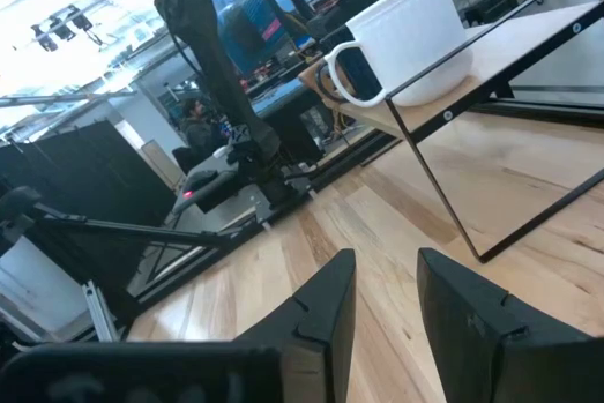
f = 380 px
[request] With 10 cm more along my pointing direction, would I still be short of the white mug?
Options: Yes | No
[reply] Yes
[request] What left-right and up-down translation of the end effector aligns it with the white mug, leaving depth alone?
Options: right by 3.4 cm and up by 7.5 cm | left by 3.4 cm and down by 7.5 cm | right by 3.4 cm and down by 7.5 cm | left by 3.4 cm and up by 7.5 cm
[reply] right by 3.4 cm and up by 7.5 cm
